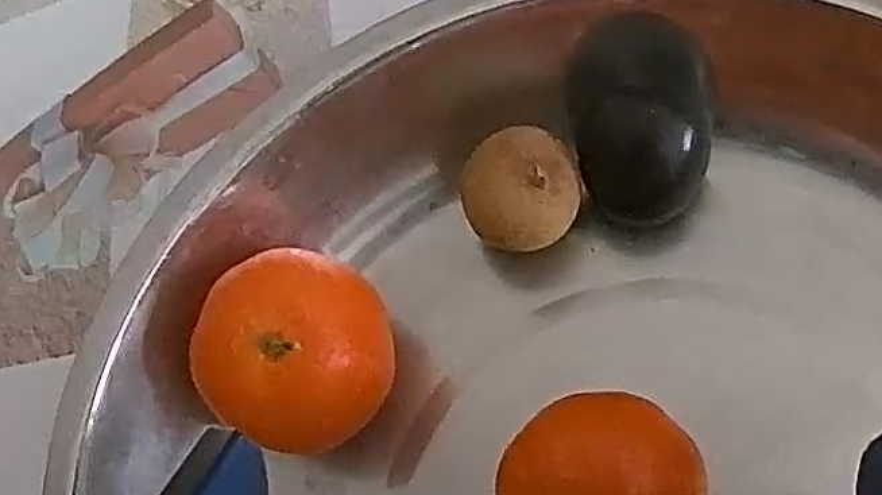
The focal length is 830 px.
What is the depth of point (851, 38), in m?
0.162
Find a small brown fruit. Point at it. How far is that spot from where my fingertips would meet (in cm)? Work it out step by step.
Where the fingertips would meet: at (562, 442), depth ~ 12.9 cm
Small brown fruit: at (518, 185), depth ~ 16.2 cm
Forward = object depth - fingertip depth = 16.2 - 12.9 = 3.3 cm
Right of the fingertips ~ -0.8 cm
Down from the fingertips ~ -4.2 cm
Straight-line distance = sqrt(forward**2 + right**2 + down**2) = sqrt(3.3**2 + (-0.8)**2 + (-4.2)**2) = 5.4 cm
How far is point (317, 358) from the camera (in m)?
0.141
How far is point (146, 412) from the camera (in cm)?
15.0
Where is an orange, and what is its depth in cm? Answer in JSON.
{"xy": [600, 490], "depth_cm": 12.6}
